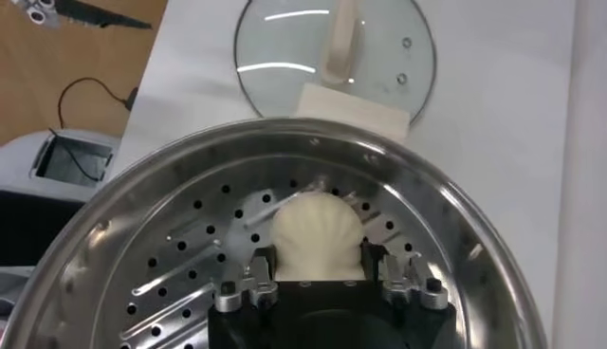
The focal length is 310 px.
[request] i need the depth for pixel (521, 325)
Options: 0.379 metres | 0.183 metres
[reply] 0.183 metres
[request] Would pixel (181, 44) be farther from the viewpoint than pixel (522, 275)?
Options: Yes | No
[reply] Yes
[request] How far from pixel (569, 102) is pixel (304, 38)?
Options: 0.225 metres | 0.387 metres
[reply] 0.387 metres
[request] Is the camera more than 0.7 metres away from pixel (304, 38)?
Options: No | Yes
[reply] No
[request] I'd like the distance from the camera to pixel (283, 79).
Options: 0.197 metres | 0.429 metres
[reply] 0.429 metres
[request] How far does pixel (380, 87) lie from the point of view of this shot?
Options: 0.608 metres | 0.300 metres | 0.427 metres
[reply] 0.427 metres
